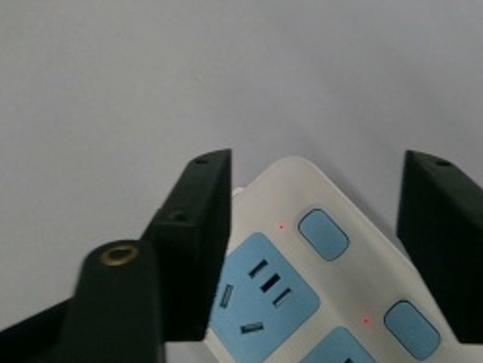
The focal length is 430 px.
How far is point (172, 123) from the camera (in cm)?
20.1
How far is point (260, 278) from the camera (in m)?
0.15
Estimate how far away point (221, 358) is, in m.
0.14
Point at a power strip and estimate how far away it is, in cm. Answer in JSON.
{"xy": [328, 317], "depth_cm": 14.2}
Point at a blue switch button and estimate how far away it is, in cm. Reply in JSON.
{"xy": [318, 229], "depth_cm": 15.1}
